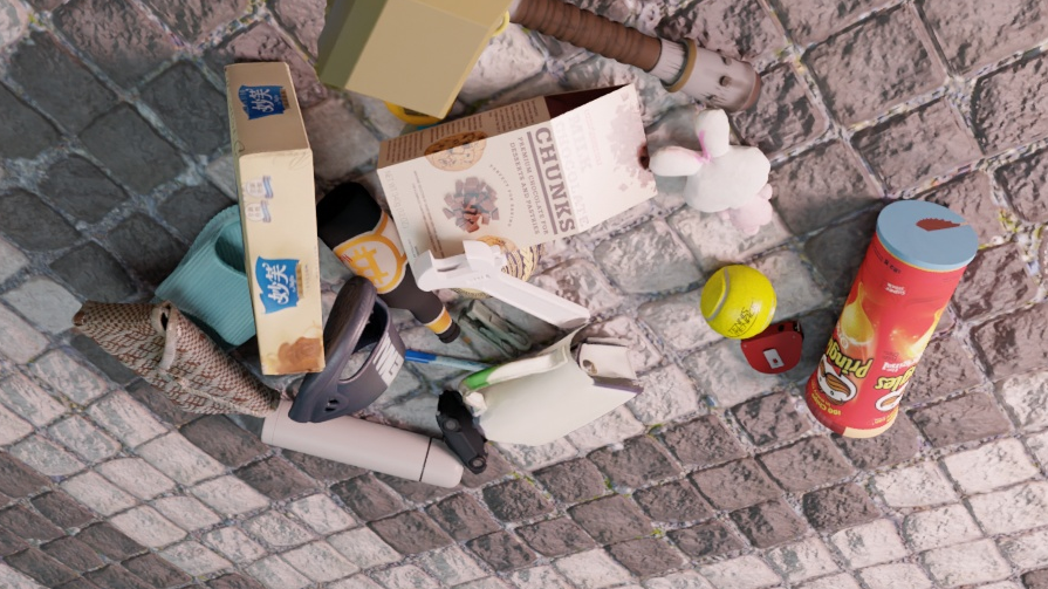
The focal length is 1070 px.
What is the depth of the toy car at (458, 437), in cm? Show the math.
Edge pixels: (440, 394), (482, 472)
Actual span parallel to the image plane ≈ 9.6 cm
Apparent span = √((482 − 440)² + (472 − 394)²) = 89 px
Distance from the camera = focal length × actual span / apparent span = 1070 × 9.6 / 89 = 115.4 cm
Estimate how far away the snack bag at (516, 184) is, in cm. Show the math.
Edge pixels: (387, 207), (646, 143)
Actual span parallel to the image plane ≈ 21.3 cm
Apparent span = √((646 − 387)² + (207 − 143)²) = 267 px
Distance from the camera = focal length × actual span / apparent span = 1070 × 21.3 / 267 = 85.4 cm
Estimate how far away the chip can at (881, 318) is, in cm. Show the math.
Edge pixels: (941, 206), (831, 431)
Actual span parallel to the image plane ≈ 21.9 cm
Apparent span = √((941 − 831)² + (431 − 206)²) = 250 px
Distance from the camera = focal length × actual span / apparent span = 1070 × 21.9 / 250 = 93.7 cm
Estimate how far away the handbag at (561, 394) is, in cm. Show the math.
Edge pixels: (475, 423), (628, 358)
Actual span parallel to the image plane ≈ 16.0 cm
Apparent span = √((628 − 475)² + (423 − 358)²) = 166 px
Distance from the camera = focal length × actual span / apparent span = 1070 × 16.0 / 166 = 103.1 cm
